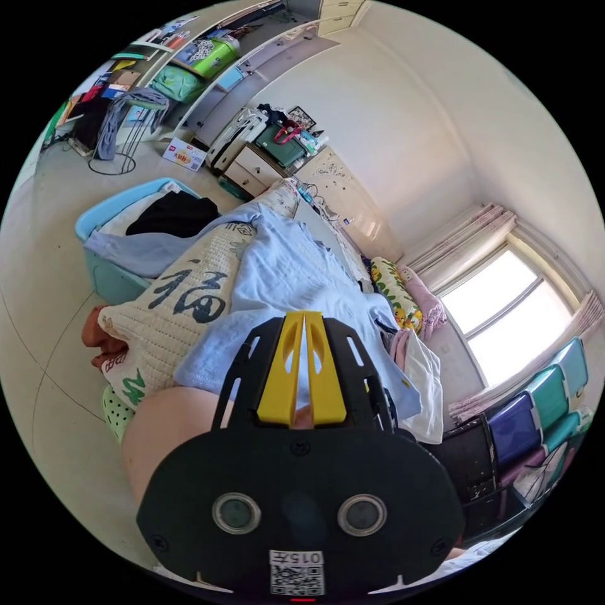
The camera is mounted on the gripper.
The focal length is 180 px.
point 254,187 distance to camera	145cm
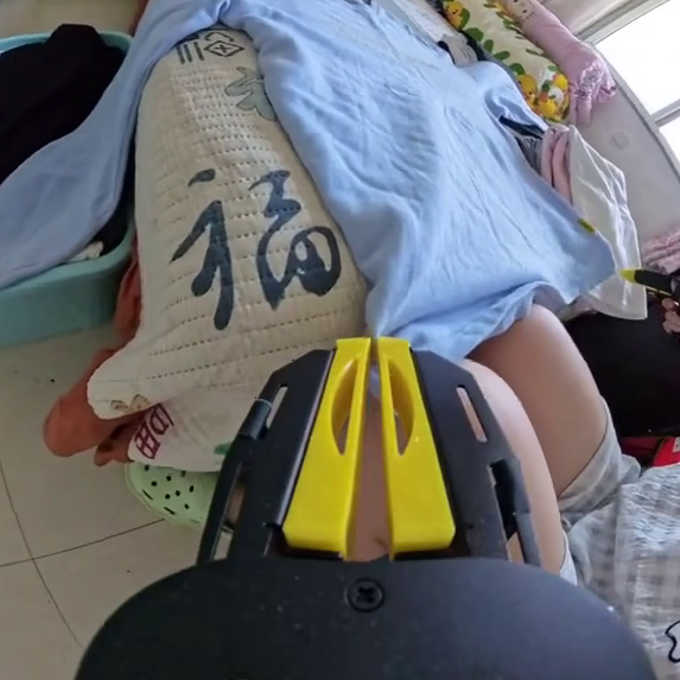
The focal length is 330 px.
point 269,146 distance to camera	21cm
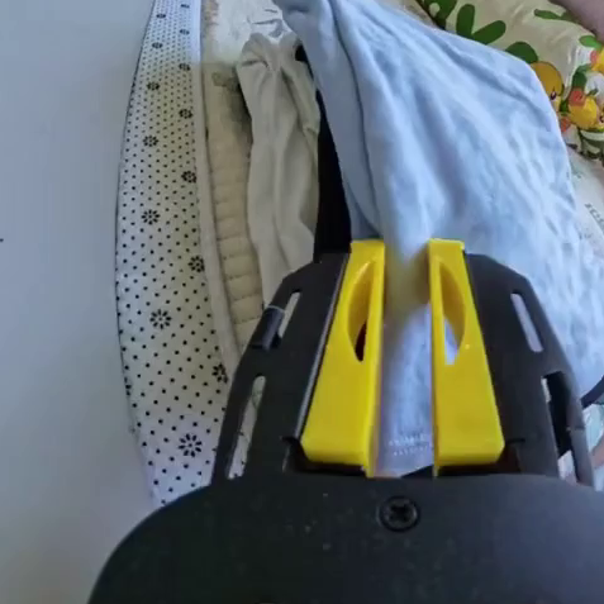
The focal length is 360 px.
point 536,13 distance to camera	52cm
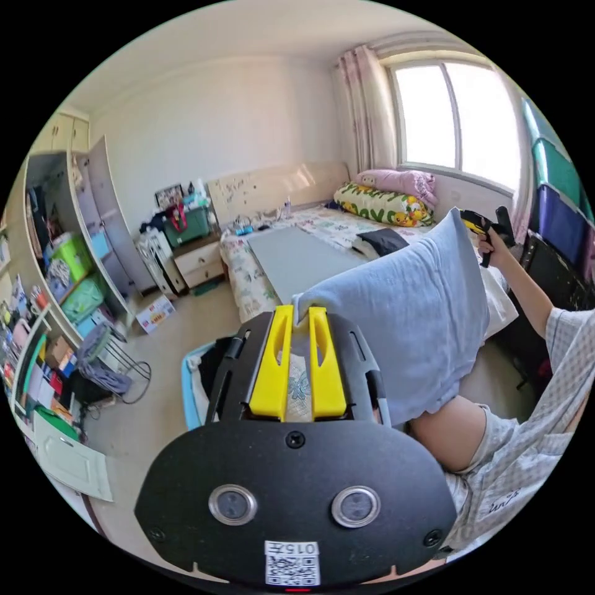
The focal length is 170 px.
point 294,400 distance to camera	39cm
